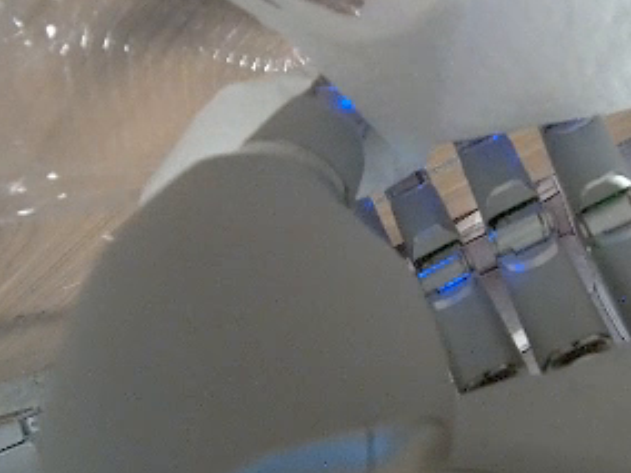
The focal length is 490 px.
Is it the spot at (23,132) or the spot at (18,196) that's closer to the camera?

spot at (23,132)

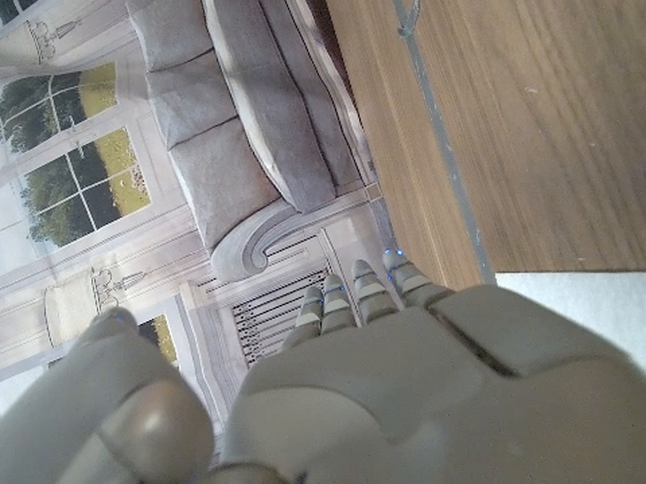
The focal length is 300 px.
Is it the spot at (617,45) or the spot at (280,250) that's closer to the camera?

spot at (617,45)

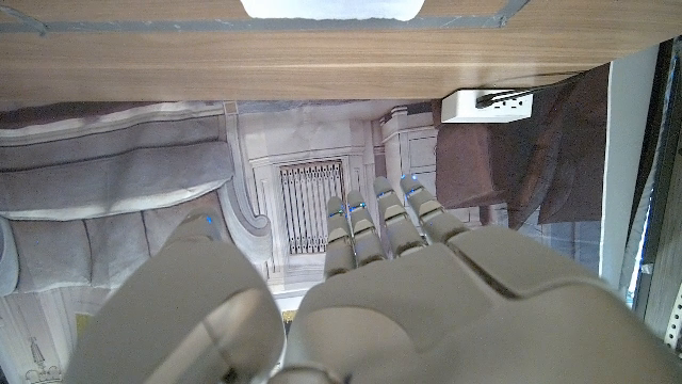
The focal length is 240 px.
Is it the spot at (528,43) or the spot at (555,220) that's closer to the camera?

spot at (528,43)

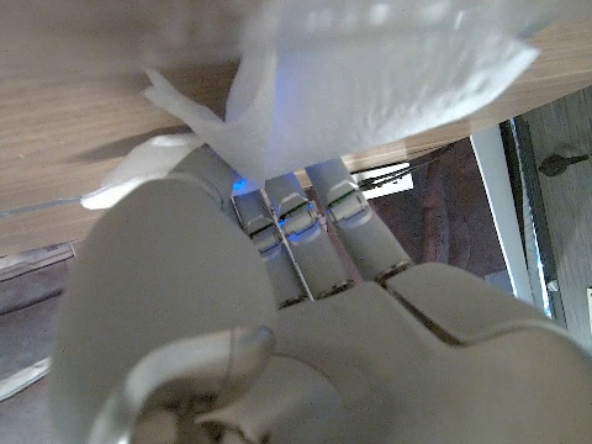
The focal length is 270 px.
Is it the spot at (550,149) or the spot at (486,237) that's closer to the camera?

spot at (486,237)

